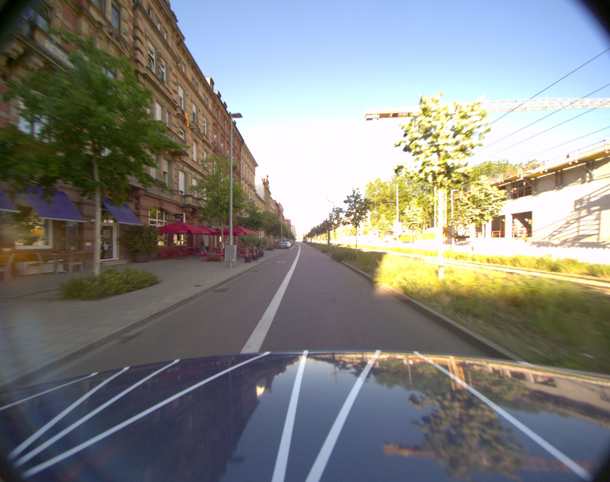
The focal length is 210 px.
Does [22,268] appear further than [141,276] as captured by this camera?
Yes

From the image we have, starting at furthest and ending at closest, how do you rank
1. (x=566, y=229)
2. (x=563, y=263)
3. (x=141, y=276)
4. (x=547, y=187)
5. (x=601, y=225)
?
(x=547, y=187)
(x=566, y=229)
(x=601, y=225)
(x=563, y=263)
(x=141, y=276)

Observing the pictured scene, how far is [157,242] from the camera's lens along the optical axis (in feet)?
44.9

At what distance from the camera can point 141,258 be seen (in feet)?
42.5

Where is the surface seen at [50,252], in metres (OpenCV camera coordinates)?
(-11.09, 0.40, 9.30)

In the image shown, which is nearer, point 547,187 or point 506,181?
point 547,187

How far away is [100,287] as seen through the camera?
5861mm

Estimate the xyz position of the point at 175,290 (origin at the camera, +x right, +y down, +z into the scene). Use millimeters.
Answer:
(-4279, 1542, 7028)

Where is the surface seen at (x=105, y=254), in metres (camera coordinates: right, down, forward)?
(-11.80, 0.64, 12.60)

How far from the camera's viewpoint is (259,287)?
8068 mm

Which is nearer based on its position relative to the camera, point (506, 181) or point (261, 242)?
point (261, 242)

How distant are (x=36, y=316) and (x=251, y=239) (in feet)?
34.0

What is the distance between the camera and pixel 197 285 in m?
7.84

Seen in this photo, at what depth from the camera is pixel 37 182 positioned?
616 cm

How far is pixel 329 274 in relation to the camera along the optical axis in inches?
411

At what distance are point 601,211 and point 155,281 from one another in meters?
38.4

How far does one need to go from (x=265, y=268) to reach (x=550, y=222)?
35.8 meters

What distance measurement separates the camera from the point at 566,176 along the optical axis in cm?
2506

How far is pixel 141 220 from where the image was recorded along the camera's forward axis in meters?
13.9

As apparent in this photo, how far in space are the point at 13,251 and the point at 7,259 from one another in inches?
32.6

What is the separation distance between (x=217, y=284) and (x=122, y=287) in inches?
110

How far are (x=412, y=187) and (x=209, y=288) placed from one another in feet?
231

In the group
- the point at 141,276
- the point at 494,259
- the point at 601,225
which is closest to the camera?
the point at 141,276
